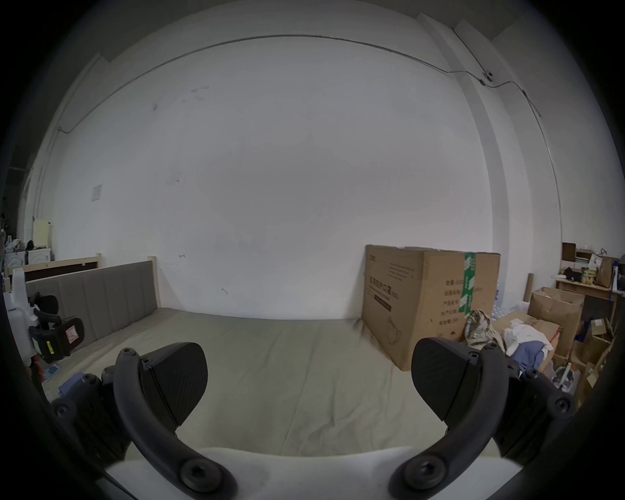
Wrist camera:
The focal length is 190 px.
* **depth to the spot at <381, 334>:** 83.9 cm
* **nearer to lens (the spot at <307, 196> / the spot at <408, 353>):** The spot at <408, 353>
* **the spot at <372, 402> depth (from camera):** 44.6 cm
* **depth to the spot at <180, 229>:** 107.3 cm
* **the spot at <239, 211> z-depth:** 109.8 cm
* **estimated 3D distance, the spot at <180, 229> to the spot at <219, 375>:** 99.6 cm
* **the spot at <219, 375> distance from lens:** 52.9 cm
